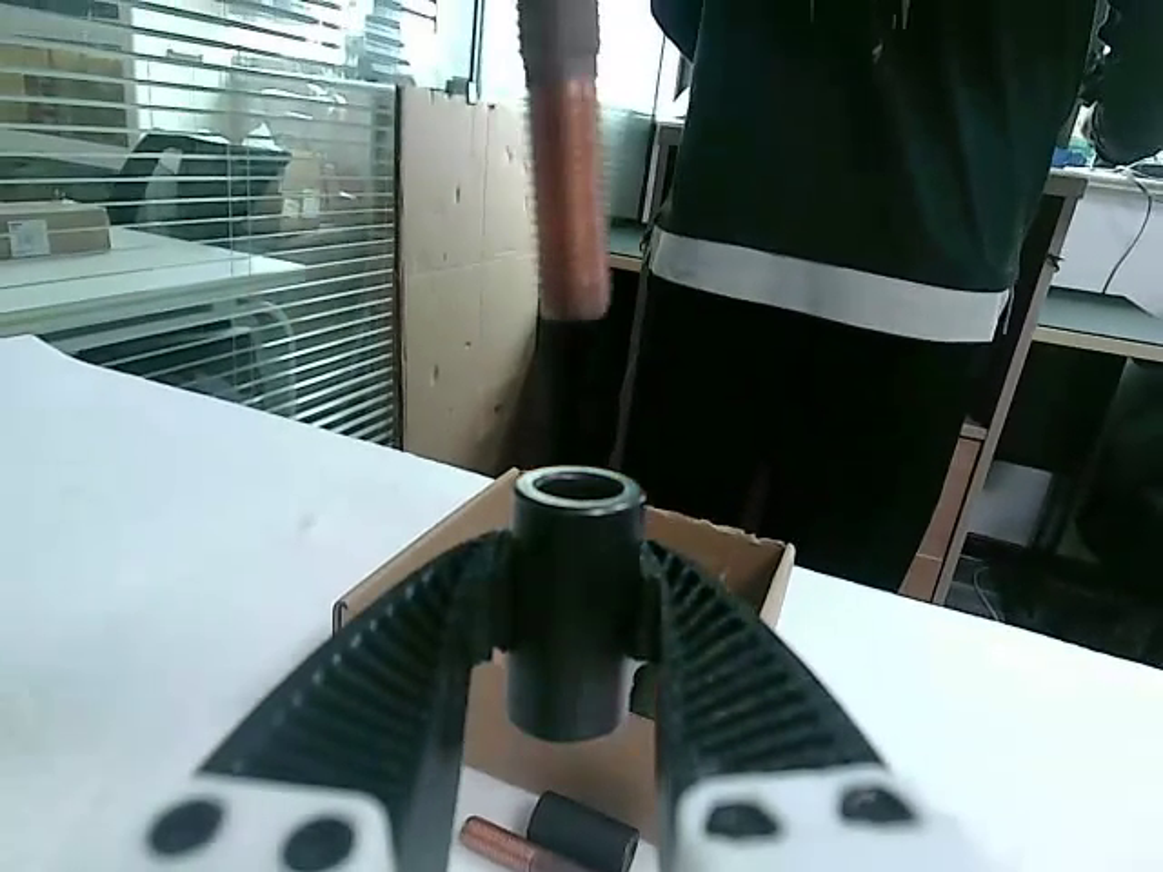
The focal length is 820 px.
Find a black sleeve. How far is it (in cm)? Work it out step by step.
Location: (576, 636)
Edges: (577, 467), (577, 742)
Apparent size = 742 − 467 = 275 px
Actual size ≈ 4.5 cm
Distance from the camera = focal length × actual size / apparent size = 820 × 4.5 / 275 = 13.4 cm
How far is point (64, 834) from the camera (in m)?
0.26
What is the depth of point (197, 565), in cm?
41.8
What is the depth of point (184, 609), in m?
0.38
